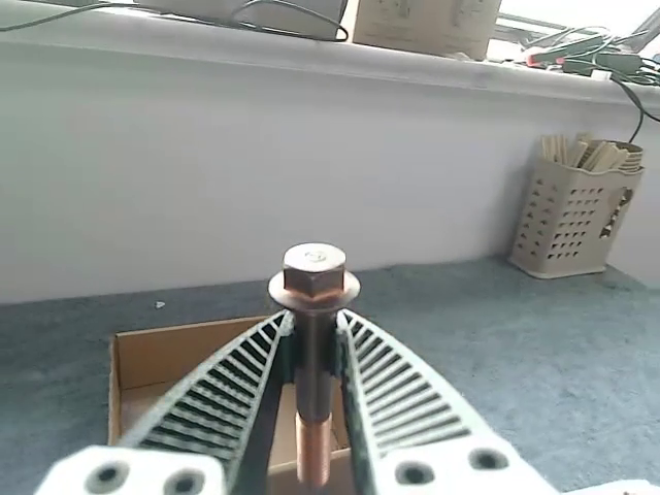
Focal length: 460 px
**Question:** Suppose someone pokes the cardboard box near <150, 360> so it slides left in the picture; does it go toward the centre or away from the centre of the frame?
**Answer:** Away from the centre.

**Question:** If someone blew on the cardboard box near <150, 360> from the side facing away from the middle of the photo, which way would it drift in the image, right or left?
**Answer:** Right.

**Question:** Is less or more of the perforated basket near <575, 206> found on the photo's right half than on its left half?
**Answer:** More.

